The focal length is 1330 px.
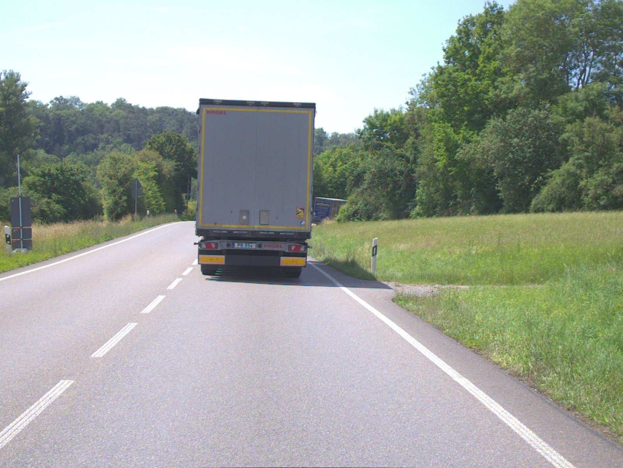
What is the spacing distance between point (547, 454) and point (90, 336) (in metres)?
8.47

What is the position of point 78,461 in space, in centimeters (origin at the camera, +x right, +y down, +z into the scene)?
(-143, 140, 822)

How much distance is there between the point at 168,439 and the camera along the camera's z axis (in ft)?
29.7

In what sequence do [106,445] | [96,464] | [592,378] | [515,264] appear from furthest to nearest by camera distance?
[515,264], [592,378], [106,445], [96,464]

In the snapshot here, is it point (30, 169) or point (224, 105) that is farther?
point (30, 169)

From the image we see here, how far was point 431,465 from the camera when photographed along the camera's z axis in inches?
320

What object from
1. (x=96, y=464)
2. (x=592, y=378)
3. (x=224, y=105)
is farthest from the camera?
(x=224, y=105)

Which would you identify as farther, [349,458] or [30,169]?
[30,169]

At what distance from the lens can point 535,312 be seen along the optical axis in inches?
805

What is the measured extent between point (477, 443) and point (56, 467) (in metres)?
2.88

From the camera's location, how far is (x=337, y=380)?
40.5 feet

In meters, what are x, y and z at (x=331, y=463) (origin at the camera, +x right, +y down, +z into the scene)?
(0.12, 1.41, 8.24)

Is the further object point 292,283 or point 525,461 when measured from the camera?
point 292,283

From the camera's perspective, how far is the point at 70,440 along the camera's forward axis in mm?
9087

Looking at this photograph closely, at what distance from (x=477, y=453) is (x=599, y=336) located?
7865mm

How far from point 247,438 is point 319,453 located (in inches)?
29.0

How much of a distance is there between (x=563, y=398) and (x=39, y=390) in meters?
4.49

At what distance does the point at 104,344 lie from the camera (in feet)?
49.7

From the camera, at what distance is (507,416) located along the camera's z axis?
1037 cm

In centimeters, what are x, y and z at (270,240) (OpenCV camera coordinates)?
(-100, 15, 3205)

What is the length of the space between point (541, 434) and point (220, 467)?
264 cm

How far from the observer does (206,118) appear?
1106 inches

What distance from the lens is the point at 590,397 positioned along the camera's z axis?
11.2 m
